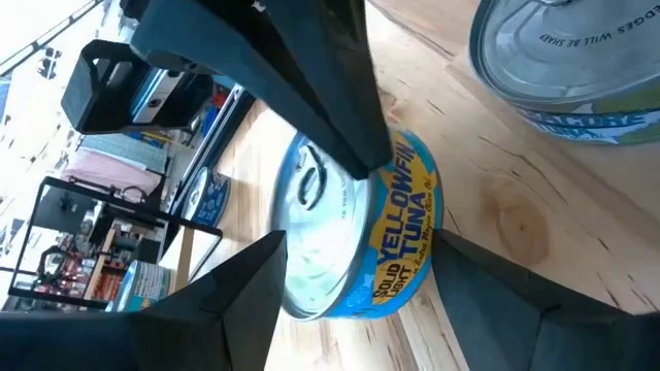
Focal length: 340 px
vertical error from the tool axis to the yellowfin tuna tin at column 355, row 232, wrist view (inches; use signs: + is down): -0.5
